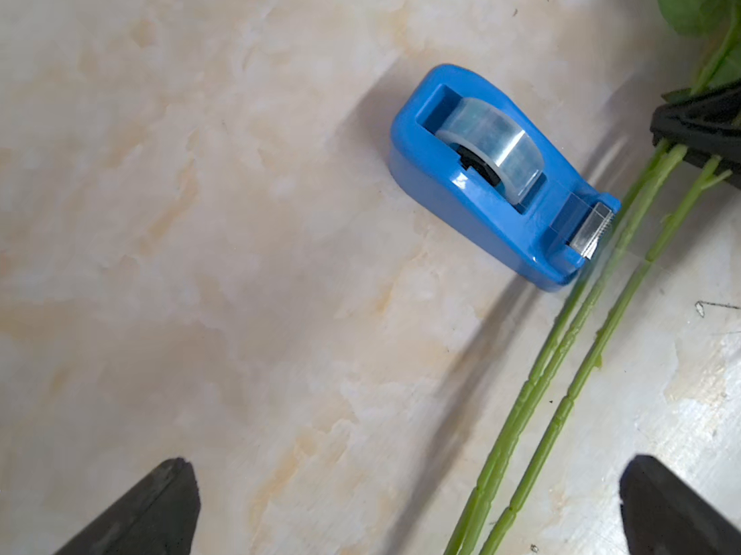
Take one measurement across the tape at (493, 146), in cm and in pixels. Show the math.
True span ≈ 4.8 cm
Edges: (452, 113), (535, 181)
Span in pixels = sqrt((535 - 452)^2 + (181 - 113)^2) = 107 px
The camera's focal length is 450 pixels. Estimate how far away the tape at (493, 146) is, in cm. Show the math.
Depth = focal length * true span / span in pixels = 450 * 4.8 / 107 = 20.2 cm
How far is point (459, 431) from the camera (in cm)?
23.4
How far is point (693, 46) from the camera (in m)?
0.269
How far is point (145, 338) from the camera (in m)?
0.249
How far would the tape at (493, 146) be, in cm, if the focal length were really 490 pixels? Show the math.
Depth = focal length * true span / span in pixels = 490 * 4.8 / 107 = 22.0 cm
